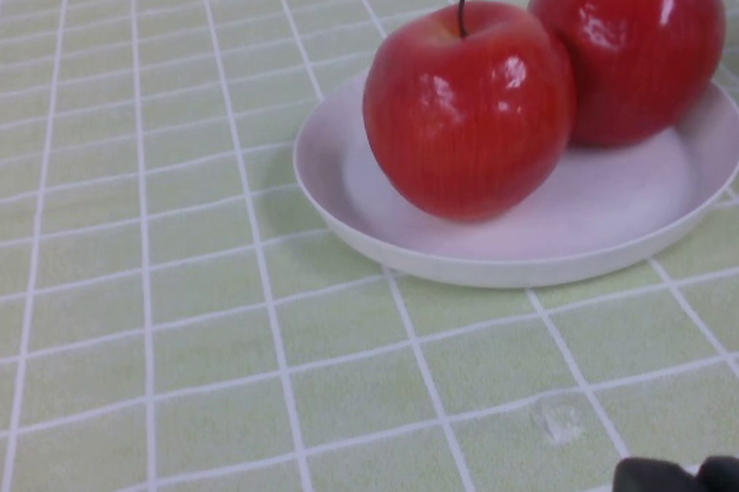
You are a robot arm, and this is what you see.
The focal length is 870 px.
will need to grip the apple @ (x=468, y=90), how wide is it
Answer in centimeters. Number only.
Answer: 7.8
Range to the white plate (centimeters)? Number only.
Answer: 35.3
